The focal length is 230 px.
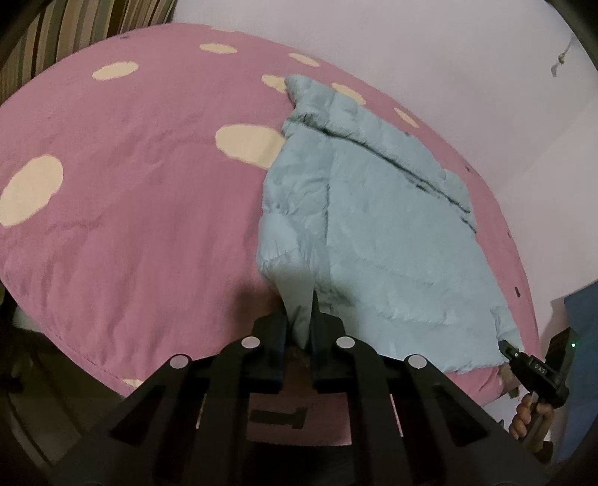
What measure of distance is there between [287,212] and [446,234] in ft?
0.912

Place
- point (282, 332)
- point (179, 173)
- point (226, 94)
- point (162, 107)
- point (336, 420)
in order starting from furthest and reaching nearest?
1. point (226, 94)
2. point (162, 107)
3. point (179, 173)
4. point (336, 420)
5. point (282, 332)

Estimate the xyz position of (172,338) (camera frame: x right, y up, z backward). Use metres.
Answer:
(-0.085, -0.066, -0.125)

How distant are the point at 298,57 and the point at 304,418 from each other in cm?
88.0

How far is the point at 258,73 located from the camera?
1.336ft

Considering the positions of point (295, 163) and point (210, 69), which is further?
point (210, 69)

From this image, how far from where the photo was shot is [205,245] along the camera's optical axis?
17.1 cm

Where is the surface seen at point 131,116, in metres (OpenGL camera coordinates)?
(-0.222, 0.165, -0.206)

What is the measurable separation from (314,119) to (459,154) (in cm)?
99.2

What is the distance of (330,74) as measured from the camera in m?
0.599

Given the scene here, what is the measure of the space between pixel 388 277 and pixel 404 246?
6.1 cm

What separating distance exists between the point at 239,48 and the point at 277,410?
789 mm

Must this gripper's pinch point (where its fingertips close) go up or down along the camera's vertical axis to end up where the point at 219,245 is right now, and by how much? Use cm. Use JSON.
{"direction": "up", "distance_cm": 3.1}

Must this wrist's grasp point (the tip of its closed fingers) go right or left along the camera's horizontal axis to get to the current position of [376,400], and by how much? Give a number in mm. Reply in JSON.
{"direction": "right", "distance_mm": 22}

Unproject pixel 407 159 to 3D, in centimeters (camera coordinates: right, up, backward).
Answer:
(20.4, 15.3, -37.4)

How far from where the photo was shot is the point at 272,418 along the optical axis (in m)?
0.121

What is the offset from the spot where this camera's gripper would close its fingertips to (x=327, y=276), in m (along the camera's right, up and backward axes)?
(0.023, 0.006, -0.049)

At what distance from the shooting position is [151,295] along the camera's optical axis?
0.437ft

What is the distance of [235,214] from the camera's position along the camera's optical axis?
0.198m

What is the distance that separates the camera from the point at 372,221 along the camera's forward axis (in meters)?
0.246

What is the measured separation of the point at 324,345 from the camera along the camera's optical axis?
0.080 metres

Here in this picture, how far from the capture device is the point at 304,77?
0.368 m

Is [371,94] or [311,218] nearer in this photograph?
[311,218]

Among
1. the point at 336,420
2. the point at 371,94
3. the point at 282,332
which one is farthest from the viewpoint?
the point at 371,94

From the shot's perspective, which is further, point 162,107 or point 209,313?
point 162,107

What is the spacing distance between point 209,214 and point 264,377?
0.155 metres

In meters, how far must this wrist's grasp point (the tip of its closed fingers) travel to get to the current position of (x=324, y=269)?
0.055
